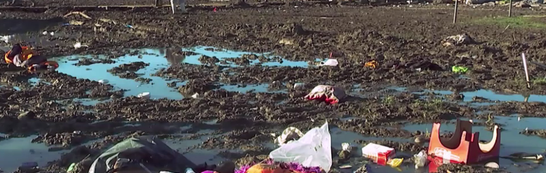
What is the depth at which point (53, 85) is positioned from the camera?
7415mm

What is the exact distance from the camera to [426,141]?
5287 millimetres

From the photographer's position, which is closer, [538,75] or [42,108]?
[42,108]

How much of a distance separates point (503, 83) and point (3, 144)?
18.2ft

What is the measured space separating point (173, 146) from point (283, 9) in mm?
17423

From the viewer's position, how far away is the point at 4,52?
10409 mm

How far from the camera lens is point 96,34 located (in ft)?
44.9

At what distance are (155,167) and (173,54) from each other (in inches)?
258

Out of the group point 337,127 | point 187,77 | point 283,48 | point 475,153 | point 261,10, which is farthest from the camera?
point 261,10

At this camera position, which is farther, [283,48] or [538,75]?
[283,48]

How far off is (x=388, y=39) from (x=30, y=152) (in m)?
7.85

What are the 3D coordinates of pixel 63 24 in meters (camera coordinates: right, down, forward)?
(-5.22, -1.54, 16.08)

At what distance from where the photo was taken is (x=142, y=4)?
24643 millimetres

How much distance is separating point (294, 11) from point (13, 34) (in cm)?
941

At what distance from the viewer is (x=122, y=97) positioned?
22.6ft

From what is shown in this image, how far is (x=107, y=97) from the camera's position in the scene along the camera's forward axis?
694 cm

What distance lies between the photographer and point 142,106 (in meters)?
6.42

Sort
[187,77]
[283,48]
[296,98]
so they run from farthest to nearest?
[283,48], [187,77], [296,98]

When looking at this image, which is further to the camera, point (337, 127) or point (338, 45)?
point (338, 45)

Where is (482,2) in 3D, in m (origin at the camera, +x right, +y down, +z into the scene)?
(8.12, -3.29, 25.88)

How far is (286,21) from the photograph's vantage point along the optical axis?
16.7m

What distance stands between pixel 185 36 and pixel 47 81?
213 inches

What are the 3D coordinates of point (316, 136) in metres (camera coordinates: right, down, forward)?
(0.27, 0.31, 4.02)
